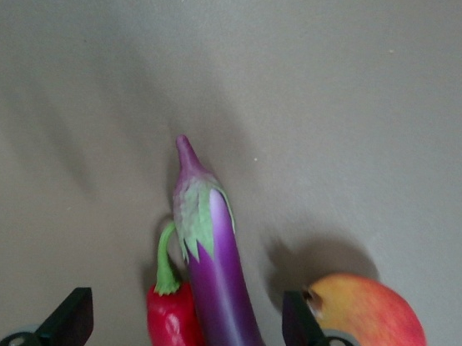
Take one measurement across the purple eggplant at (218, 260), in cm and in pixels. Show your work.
Physical span: about 3.2 cm
Opposite edges: (187, 270), (238, 255)
Span in the image = sqrt((238 - 187)^2 + (270 - 255)^2) = 53 px
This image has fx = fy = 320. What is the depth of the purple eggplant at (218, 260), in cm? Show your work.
Distance = focal length * physical span / span in the image = 320 * 3.2 / 53 = 19.3 cm
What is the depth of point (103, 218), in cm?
23.9
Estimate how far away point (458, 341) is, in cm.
24.8
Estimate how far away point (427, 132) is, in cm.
21.0
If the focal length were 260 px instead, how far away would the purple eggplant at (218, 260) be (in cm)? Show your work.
Distance = focal length * physical span / span in the image = 260 * 3.2 / 53 = 15.7 cm
